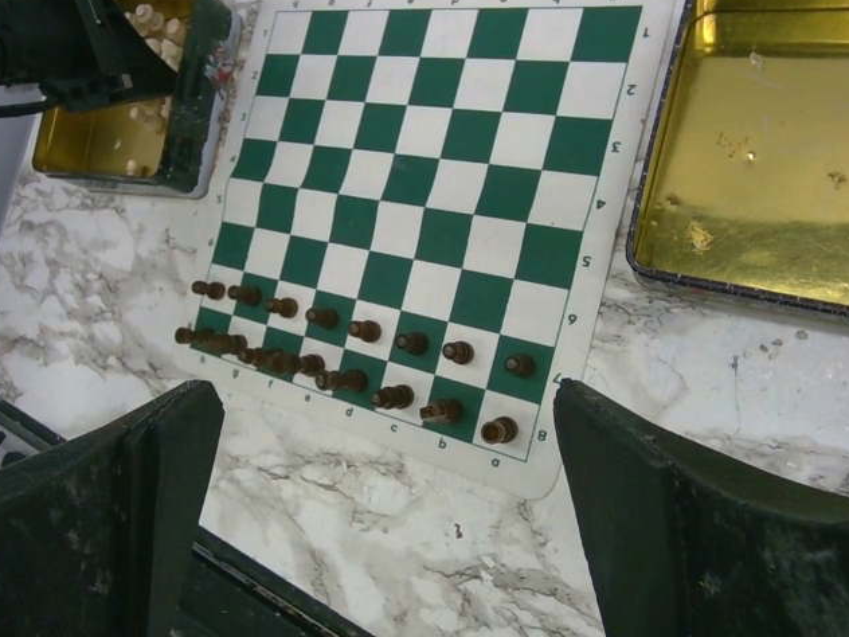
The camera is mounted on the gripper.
**How far from the tips of my gripper is the gold tray @ x=802, y=213? Use centimetres.**
28.5

**depth of the chessboard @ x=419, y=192
Use centimetres.**
41.6

**Relative to the gripper, how far over to the left or right is the chessboard? Use centimetres.**
1.7 right

